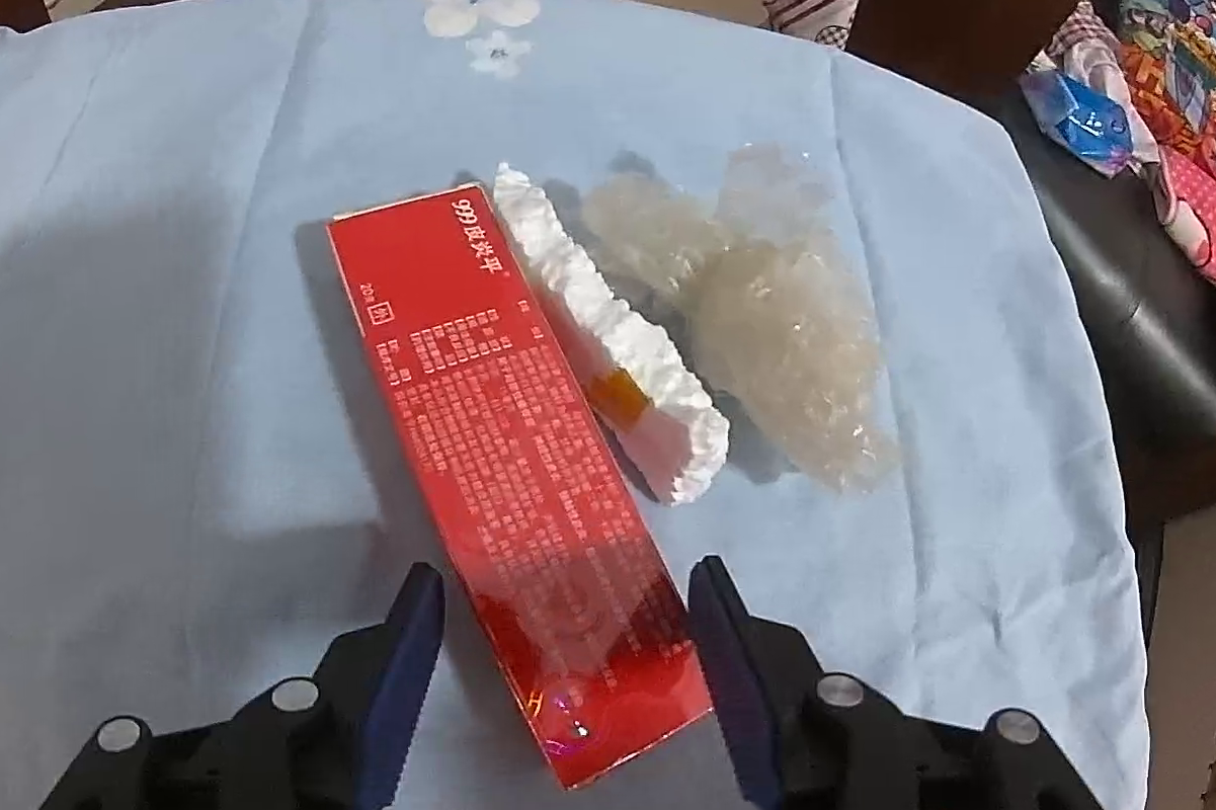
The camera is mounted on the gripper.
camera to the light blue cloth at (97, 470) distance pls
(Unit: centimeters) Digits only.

12.8

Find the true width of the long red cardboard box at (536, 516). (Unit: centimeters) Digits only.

3.9

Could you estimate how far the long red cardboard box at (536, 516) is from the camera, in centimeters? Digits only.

12.3

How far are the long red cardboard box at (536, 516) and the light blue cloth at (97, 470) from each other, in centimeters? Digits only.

11.6

